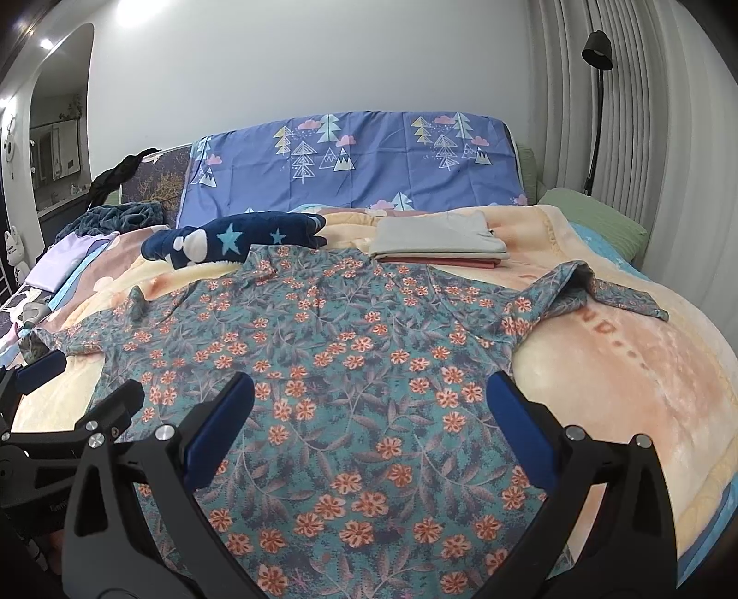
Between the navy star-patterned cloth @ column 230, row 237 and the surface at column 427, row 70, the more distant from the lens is the surface at column 427, row 70.
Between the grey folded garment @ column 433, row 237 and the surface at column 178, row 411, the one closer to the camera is the surface at column 178, row 411.
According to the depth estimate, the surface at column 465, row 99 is 42.9 in from the camera.
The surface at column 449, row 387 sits 8.4 in from the camera.
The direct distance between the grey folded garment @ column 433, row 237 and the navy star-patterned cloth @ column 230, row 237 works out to 13.7 in.
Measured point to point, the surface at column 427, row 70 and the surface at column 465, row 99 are 9.2 in apart.
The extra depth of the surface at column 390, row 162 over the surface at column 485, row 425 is 34.7 in.
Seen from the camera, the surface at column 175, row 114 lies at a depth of 41.9 in.
